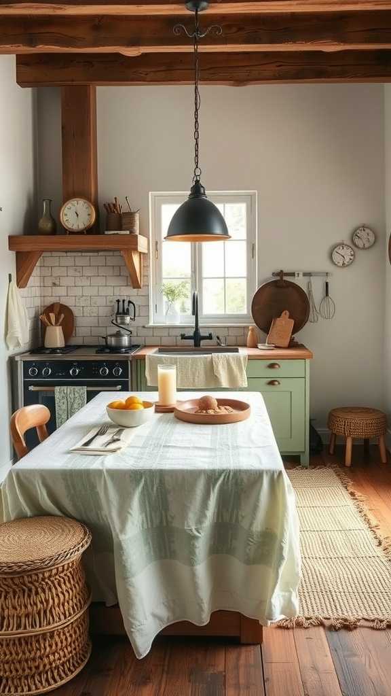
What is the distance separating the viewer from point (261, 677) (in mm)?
2348

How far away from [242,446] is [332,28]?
267 centimetres

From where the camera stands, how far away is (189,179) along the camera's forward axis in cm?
548

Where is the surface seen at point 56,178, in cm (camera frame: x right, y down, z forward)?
(-119, -144, 552)

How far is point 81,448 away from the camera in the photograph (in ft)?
8.29

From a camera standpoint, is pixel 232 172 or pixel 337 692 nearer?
pixel 337 692

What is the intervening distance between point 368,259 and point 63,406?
2800 mm

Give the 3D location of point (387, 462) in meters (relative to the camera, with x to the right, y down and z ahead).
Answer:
(1.52, 0.90, 5.11)

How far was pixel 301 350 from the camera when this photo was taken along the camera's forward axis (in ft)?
16.8

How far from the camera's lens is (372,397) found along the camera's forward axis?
18.4 ft

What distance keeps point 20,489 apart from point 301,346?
11.2 ft

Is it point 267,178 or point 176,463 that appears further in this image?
point 267,178

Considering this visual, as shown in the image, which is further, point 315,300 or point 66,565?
point 315,300

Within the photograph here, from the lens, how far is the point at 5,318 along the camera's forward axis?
4781 mm

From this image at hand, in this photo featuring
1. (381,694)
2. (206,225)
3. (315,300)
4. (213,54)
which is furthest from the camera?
(315,300)

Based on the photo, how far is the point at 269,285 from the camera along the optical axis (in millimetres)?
5496

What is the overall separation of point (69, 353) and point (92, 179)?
4.70 feet

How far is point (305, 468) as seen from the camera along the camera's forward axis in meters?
4.95

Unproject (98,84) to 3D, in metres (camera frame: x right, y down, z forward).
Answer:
(-0.74, -1.99, 4.90)

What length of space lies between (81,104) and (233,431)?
3502 millimetres

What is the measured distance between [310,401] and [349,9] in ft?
10.4

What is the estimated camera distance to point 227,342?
5.59 metres

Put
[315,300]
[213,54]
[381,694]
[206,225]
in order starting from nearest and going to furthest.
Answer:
1. [381,694]
2. [206,225]
3. [213,54]
4. [315,300]
